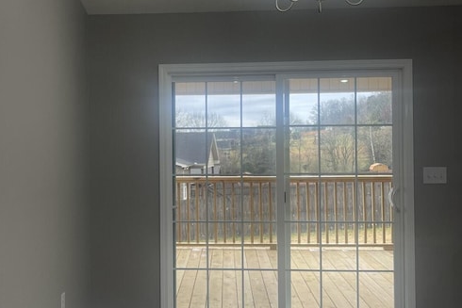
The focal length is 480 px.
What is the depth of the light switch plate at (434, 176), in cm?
370.7
